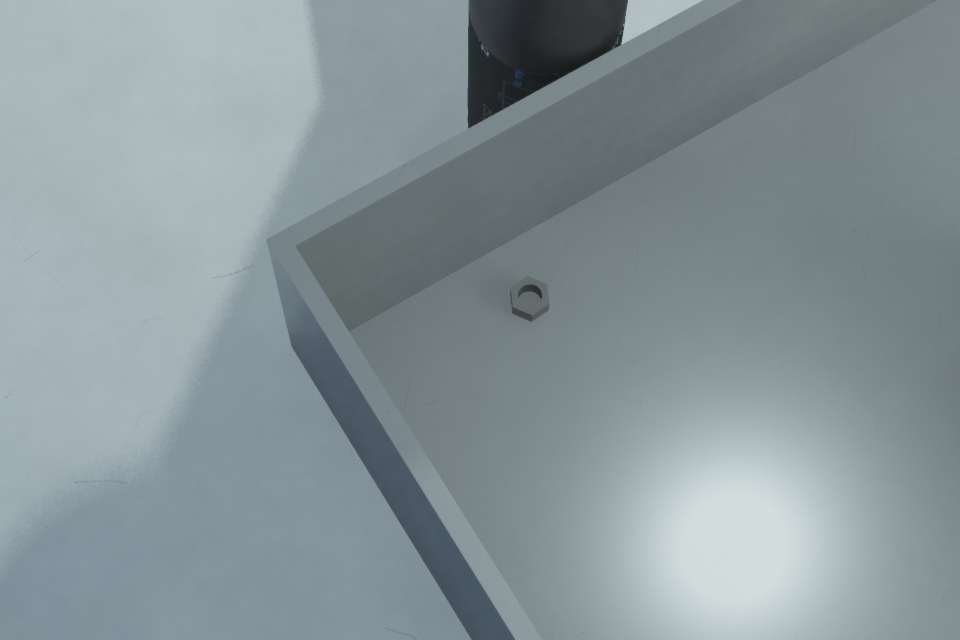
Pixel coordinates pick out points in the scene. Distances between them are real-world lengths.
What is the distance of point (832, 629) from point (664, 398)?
0.12m

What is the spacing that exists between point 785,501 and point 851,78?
0.20 metres

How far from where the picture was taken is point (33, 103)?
90.4cm

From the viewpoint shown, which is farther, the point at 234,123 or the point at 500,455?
the point at 234,123

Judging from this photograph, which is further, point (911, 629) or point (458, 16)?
point (458, 16)

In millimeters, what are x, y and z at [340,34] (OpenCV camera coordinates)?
(-65, -132, 918)

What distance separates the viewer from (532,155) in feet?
2.65

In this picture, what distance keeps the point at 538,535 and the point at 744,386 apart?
112mm

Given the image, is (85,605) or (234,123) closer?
(85,605)

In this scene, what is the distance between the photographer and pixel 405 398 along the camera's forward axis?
85.3cm

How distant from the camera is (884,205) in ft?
2.91

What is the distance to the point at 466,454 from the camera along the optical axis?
84.4cm

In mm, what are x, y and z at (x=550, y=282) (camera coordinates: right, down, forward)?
(31, -17, 872)

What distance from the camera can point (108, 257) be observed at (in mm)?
878

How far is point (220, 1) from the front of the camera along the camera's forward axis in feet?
3.03

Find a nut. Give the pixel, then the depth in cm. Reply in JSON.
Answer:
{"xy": [532, 287], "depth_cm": 86.6}

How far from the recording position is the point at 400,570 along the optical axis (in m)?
0.83

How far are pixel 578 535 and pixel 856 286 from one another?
0.17 m
